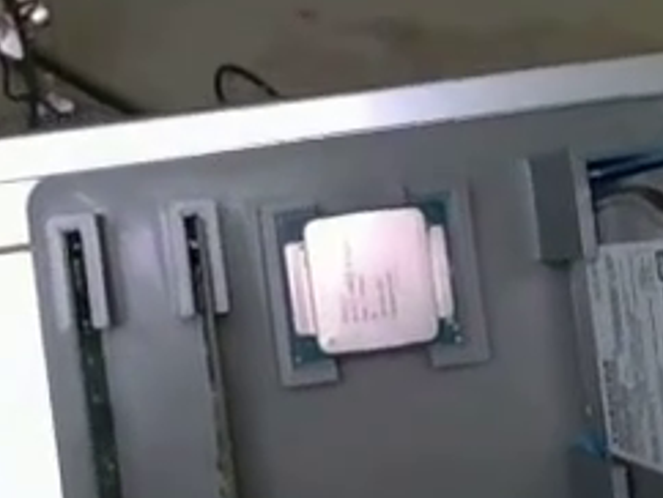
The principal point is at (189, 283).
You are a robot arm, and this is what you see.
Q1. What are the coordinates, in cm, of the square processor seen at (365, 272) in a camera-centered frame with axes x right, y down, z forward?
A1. [5.4, -0.3, 33.2]

